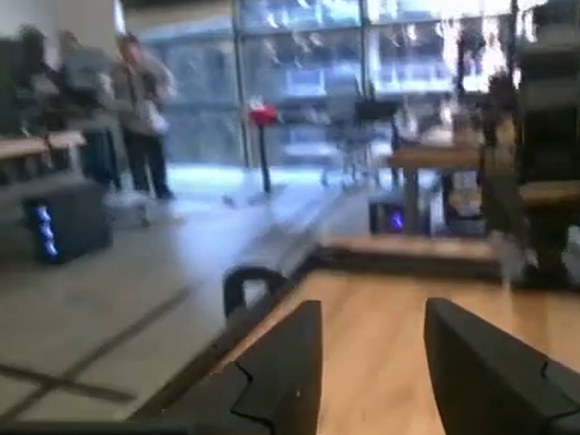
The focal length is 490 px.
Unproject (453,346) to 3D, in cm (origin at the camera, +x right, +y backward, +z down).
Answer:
(2.9, -8.4, 2.3)

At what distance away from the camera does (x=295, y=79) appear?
5.362 m

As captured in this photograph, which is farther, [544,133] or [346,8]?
[346,8]

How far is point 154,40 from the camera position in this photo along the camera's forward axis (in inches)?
235.19

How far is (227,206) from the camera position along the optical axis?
5.034 m

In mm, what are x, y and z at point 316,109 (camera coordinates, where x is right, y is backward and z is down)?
(291, -5199, -1142)

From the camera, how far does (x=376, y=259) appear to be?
2.653 feet

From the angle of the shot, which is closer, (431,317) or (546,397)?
(546,397)

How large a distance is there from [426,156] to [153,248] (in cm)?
259.0

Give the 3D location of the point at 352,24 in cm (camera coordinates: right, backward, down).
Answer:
(64.7, -496.4, -196.0)

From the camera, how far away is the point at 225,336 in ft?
1.961

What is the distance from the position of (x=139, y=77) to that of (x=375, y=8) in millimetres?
2404

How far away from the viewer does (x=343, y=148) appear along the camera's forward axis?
17.281 feet

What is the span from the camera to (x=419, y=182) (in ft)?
6.741

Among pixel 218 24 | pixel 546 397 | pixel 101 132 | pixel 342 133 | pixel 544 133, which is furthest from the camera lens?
pixel 218 24

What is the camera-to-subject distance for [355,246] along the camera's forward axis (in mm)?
881

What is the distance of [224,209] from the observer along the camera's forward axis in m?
4.904

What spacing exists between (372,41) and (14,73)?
317.1 centimetres

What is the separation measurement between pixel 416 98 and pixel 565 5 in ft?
14.287

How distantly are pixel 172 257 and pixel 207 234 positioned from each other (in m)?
0.520

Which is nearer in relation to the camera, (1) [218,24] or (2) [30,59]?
(2) [30,59]

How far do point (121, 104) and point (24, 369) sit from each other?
2911mm

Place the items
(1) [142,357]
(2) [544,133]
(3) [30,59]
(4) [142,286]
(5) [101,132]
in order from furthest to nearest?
(5) [101,132] → (3) [30,59] → (4) [142,286] → (1) [142,357] → (2) [544,133]
